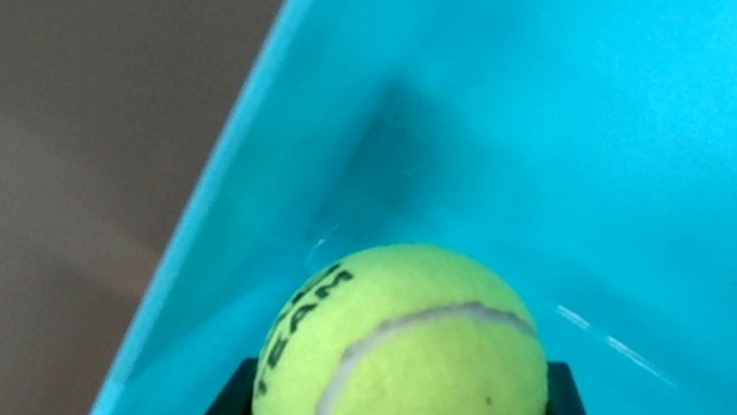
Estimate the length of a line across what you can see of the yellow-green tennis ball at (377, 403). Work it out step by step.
Actual size: about 5.7 cm
Endpoints: (253, 403), (545, 403)
Size in pixels = 545 - 253 = 292 px
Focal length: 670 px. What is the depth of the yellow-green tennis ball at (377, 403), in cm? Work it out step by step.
Depth = focal length * actual size / size in pixels = 670 * 5.7 / 292 = 13.1 cm
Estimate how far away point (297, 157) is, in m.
0.186
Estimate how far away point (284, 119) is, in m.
0.159
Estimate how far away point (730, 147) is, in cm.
22.3
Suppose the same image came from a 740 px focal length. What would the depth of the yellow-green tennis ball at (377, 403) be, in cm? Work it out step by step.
Depth = focal length * actual size / size in pixels = 740 * 5.7 / 292 = 14.4 cm
